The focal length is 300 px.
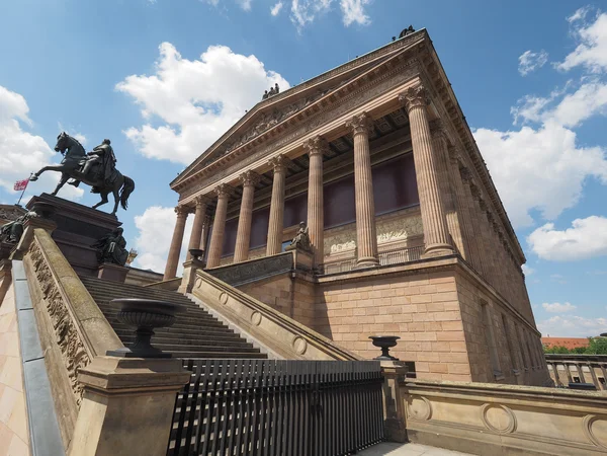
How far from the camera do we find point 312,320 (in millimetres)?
14031

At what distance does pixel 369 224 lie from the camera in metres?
14.7

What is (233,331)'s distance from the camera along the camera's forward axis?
837 centimetres

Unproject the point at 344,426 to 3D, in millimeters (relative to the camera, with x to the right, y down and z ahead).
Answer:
(642, 3099, 4668)

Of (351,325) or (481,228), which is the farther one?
(481,228)

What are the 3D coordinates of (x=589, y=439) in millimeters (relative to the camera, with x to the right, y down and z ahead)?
(3984, 2940, 4152)

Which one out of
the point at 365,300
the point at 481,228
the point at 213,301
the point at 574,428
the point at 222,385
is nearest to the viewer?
the point at 222,385

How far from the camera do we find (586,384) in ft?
22.6

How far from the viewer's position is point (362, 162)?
1633cm

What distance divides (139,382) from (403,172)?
804 inches

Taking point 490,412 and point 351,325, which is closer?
point 490,412

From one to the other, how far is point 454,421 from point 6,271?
12.0 meters

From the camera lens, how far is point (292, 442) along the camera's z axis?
390 cm

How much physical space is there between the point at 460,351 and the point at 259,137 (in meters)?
18.8

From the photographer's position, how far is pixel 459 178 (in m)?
18.6

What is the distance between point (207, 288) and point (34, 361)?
5.82 m

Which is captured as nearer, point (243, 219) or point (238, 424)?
point (238, 424)

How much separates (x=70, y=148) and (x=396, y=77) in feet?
53.3

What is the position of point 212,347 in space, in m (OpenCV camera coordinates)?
(-2.06, 2.70, 6.78)

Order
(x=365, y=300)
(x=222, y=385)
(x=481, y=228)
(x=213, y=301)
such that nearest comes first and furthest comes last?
1. (x=222, y=385)
2. (x=213, y=301)
3. (x=365, y=300)
4. (x=481, y=228)

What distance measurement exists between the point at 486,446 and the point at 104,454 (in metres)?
5.28

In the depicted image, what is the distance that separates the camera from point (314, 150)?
62.8ft

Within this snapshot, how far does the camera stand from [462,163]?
2084 cm
